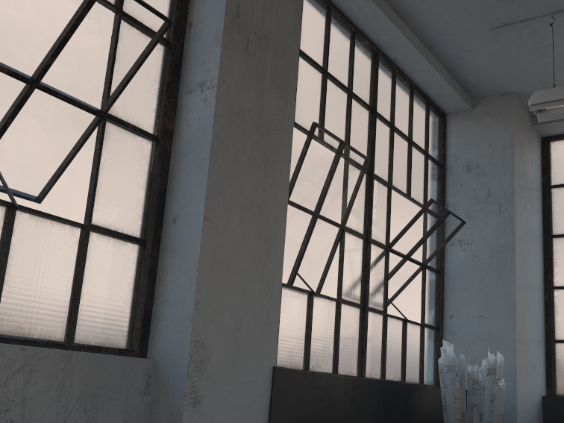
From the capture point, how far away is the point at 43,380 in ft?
7.25

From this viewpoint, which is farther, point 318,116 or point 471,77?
point 471,77

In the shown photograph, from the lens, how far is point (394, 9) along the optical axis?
433 centimetres

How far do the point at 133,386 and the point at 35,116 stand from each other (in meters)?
1.07

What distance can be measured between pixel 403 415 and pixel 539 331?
78.7 inches

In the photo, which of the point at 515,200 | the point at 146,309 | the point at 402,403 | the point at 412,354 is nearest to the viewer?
the point at 146,309

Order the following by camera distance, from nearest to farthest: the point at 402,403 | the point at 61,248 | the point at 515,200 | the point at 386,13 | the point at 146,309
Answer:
the point at 61,248 < the point at 146,309 < the point at 402,403 < the point at 386,13 < the point at 515,200

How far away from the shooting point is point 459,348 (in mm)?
5002

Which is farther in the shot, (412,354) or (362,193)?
(412,354)

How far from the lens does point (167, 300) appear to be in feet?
8.72

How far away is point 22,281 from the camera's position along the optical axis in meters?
2.27

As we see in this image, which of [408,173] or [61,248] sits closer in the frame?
[61,248]

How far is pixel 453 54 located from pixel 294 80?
1.99 m

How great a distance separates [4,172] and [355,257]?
2.25 m

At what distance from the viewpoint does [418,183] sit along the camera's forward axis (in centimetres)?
507

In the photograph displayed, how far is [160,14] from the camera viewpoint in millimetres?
2470

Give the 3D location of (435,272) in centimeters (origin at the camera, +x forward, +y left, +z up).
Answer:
(517, -121, -48)

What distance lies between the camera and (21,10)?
2.21m

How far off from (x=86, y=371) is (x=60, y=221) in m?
0.54

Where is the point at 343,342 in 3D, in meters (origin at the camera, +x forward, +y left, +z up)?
(3.94, -0.37, -0.79)

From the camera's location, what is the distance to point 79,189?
16027mm

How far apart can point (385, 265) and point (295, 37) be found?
1.79 metres

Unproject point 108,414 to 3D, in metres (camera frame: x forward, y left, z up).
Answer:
(2.41, 0.63, -0.74)
